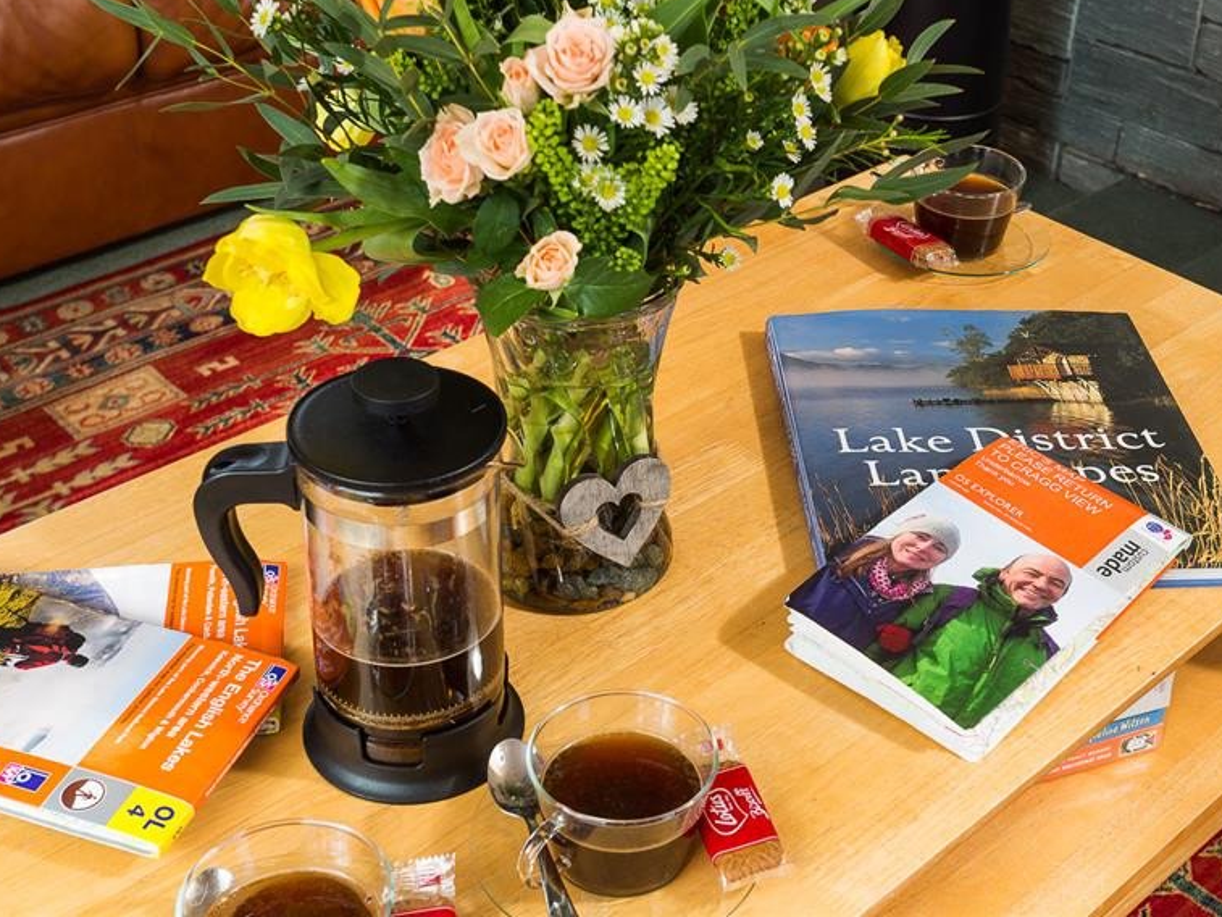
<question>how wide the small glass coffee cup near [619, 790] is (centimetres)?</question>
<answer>Looks like 9.0 centimetres.</answer>
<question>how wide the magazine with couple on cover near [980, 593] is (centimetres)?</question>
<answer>Looks like 13.4 centimetres.</answer>
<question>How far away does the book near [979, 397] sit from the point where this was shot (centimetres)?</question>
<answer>Maybe 150.4 centimetres.</answer>
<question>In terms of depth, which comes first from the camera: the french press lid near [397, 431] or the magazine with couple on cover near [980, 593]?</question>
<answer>The french press lid, by the look of it.</answer>
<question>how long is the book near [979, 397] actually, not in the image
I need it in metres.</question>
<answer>It's 0.277 metres long.</answer>
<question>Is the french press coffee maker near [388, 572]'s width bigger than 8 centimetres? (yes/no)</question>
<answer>Yes</answer>
